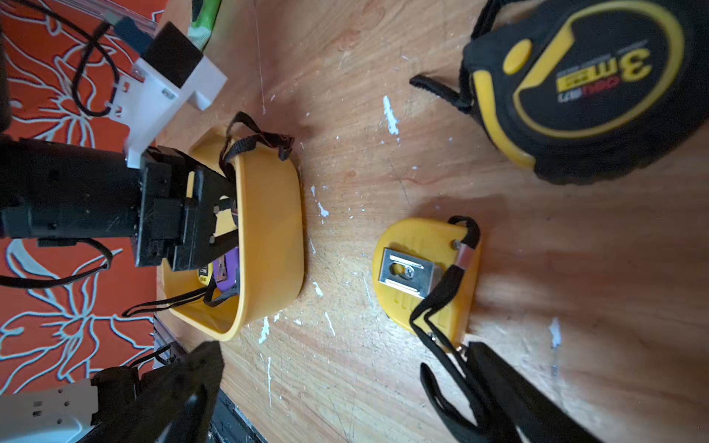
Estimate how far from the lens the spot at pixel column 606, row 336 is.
100 mm.

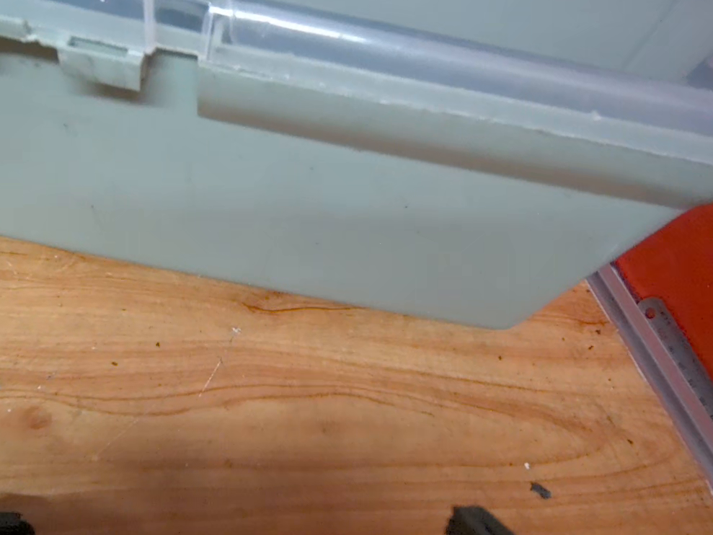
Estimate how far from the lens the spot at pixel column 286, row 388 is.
193 mm.

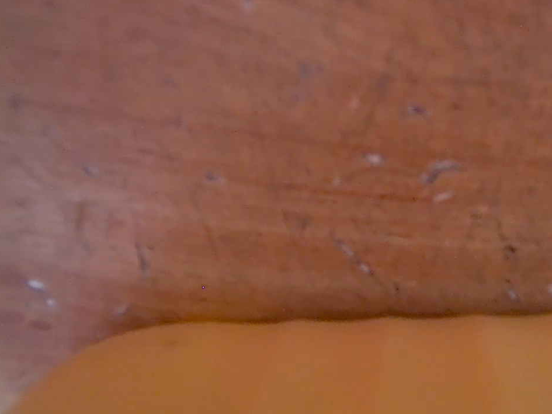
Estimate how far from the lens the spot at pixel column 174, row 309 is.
81 mm.

